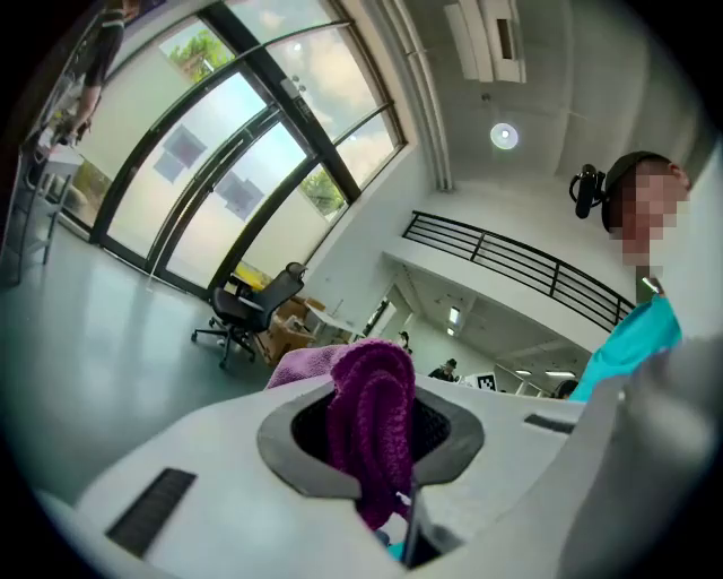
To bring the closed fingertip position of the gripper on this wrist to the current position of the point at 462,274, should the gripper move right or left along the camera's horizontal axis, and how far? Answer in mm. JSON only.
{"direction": "right", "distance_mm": 1645}

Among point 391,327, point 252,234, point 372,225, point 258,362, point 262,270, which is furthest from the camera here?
point 391,327

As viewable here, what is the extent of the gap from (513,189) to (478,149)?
4.673 ft

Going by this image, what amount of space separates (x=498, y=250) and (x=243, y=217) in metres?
4.15

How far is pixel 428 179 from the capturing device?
3776 millimetres

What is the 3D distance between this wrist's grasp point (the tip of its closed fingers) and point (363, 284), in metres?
3.48

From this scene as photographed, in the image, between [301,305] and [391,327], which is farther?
[391,327]

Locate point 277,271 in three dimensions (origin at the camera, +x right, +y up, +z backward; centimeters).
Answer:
(-136.3, 24.3, -244.3)

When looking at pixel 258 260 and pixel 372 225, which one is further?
pixel 372 225

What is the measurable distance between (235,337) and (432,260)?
319.6cm

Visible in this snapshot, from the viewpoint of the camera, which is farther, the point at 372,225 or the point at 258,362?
the point at 372,225

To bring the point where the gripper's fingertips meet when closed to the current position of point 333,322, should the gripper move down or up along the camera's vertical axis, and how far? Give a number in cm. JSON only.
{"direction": "down", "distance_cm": 44.6}

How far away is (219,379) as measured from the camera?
40.27 inches

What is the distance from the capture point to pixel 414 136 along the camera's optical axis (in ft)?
9.37

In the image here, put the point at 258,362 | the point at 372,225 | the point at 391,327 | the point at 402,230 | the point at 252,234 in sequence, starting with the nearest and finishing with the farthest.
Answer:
the point at 258,362, the point at 252,234, the point at 372,225, the point at 402,230, the point at 391,327

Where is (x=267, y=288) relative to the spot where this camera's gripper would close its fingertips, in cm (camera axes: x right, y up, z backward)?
(-110.7, 4.1, -163.3)

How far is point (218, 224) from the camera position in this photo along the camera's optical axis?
62.55 inches

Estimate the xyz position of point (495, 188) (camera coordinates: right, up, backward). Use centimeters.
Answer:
(314.8, 243.3, -324.0)

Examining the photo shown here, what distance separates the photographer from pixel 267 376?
1491 mm

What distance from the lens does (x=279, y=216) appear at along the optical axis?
2.13m

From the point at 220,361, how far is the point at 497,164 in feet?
21.21

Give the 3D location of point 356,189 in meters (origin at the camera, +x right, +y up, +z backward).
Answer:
(-0.174, 1.737, -2.771)

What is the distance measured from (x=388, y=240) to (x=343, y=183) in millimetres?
1504

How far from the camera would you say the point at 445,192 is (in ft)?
12.58

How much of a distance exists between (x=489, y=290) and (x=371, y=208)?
95.59 inches

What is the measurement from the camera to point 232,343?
60.37 inches

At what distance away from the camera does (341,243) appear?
2737mm
